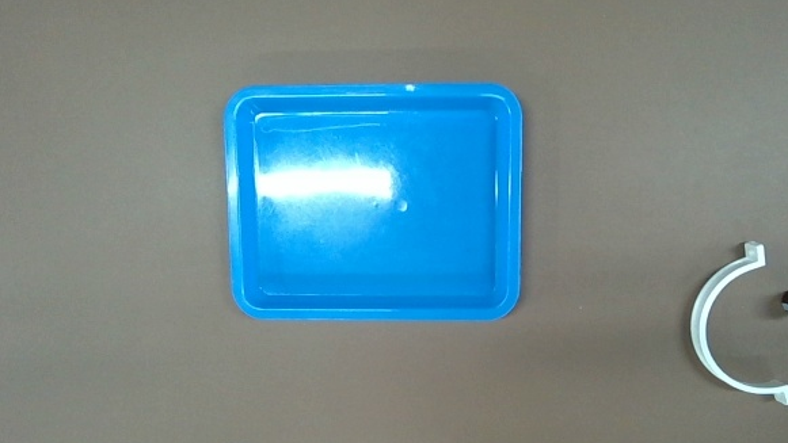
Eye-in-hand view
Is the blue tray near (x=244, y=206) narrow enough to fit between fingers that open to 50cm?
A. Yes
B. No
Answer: A
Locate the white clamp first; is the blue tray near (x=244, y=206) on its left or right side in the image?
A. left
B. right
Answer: A
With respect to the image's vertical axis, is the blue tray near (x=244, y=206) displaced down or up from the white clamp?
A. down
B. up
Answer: B
